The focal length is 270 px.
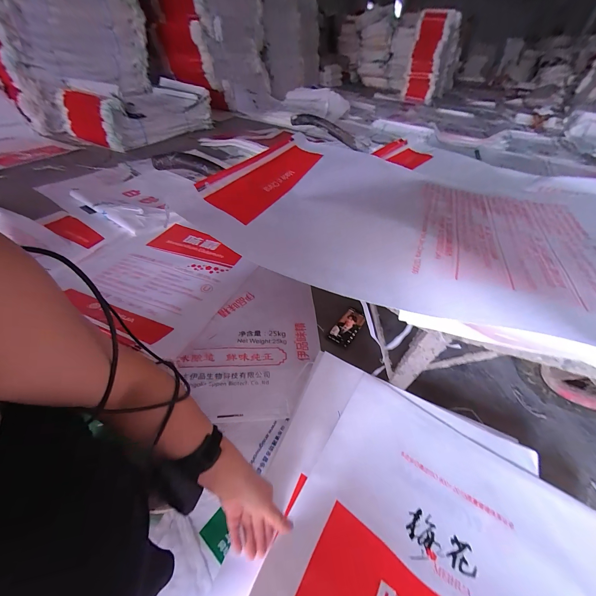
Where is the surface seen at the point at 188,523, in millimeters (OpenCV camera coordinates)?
(-213, 439, 520)

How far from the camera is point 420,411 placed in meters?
0.621

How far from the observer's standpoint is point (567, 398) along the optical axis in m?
0.713

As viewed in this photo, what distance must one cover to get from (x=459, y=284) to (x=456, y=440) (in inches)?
17.28

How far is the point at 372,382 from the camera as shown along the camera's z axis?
64.9cm

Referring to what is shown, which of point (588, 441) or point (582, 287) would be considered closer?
point (582, 287)

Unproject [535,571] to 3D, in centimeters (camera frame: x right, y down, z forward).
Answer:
(41.3, 47.5, 46.4)

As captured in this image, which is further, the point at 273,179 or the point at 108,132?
the point at 108,132

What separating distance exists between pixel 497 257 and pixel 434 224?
0.358ft

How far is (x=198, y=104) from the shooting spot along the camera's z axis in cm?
213.9

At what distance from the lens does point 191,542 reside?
1.648 ft

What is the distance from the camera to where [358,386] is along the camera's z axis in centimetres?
63.8

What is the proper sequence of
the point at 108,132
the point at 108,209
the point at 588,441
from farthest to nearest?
the point at 108,132
the point at 108,209
the point at 588,441

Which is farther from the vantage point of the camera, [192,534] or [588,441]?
[588,441]

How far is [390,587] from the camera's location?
1.467 feet

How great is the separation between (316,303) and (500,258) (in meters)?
0.547

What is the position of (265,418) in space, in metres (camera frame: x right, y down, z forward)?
(-0.077, 0.291, 0.642)

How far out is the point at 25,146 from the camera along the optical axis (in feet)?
6.194

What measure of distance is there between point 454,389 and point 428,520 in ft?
1.151

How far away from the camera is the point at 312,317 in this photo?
856 mm

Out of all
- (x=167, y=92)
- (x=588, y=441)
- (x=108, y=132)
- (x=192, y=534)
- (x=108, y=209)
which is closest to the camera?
(x=192, y=534)

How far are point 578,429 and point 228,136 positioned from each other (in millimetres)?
2410

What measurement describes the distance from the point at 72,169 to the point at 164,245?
3.668 ft
